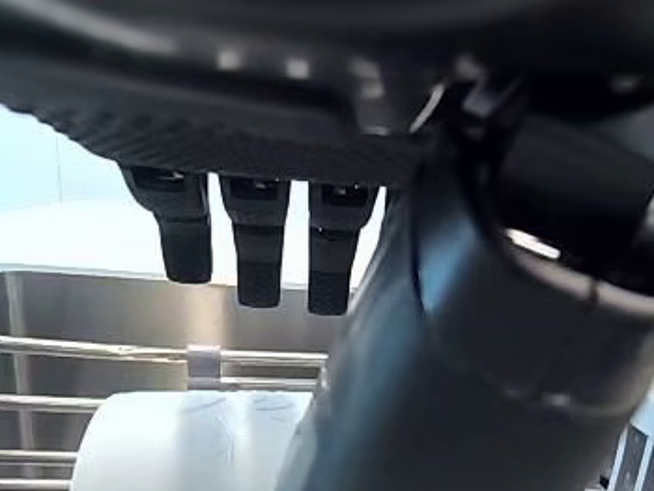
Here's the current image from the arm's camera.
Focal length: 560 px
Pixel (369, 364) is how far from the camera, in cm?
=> around 6 centimetres
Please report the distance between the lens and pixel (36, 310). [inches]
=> around 14 inches
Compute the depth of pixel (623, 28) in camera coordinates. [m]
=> around 0.05 metres
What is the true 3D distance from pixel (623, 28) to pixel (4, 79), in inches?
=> around 2 inches
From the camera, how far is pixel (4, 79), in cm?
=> around 6 centimetres
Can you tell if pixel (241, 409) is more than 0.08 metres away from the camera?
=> yes
